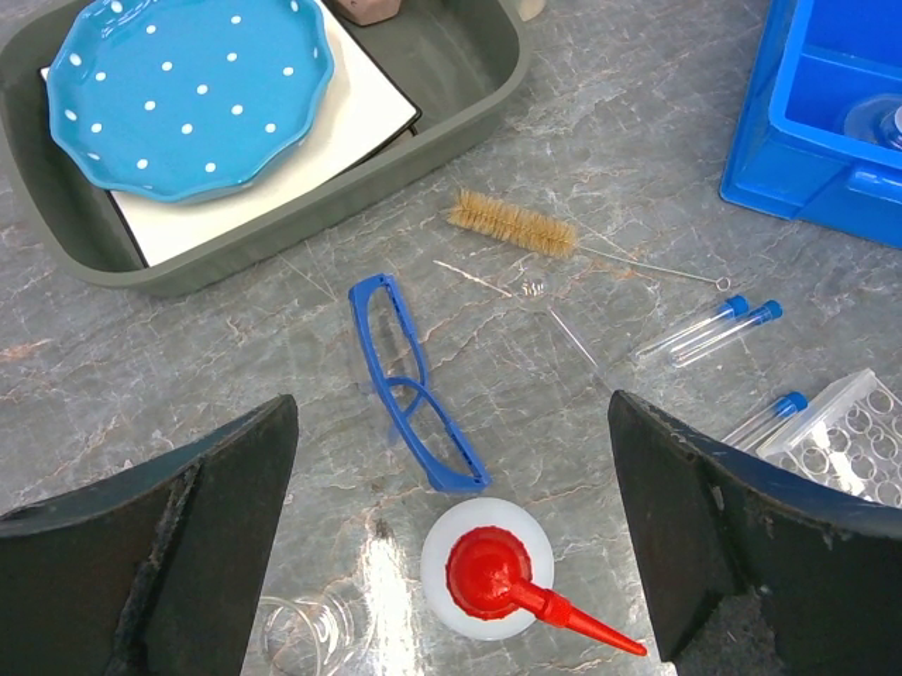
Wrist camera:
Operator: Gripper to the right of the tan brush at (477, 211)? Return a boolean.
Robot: false
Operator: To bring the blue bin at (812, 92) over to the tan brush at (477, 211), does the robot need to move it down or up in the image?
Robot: down
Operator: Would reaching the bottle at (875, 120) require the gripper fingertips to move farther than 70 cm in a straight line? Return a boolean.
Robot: false
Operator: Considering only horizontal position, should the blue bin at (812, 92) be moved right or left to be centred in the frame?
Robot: left
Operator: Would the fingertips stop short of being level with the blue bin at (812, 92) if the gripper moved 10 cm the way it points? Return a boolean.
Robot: true
